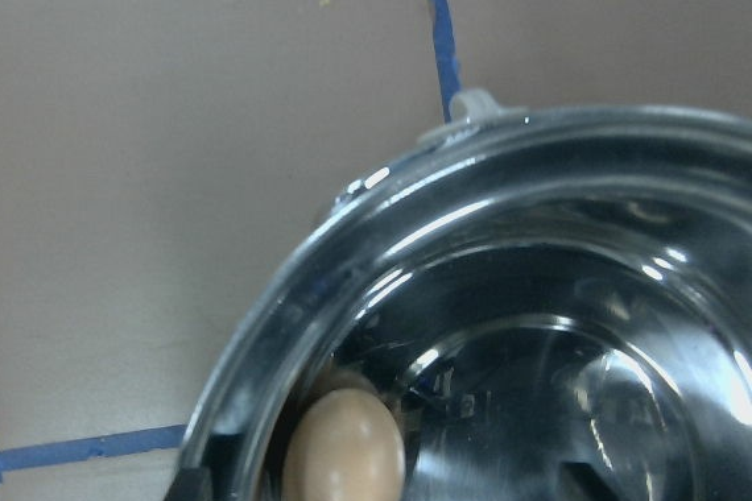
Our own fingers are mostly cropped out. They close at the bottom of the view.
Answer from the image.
Q1. how much left or right till im lined up with the egg near x=346, y=462
A1. 0.8 cm to the left.

Q2. Question for the scene: gripper goes 6.1 cm ahead in its facing direction — is the egg near x=346, y=462 still beyond it?
a) No
b) Yes
A2. a) No

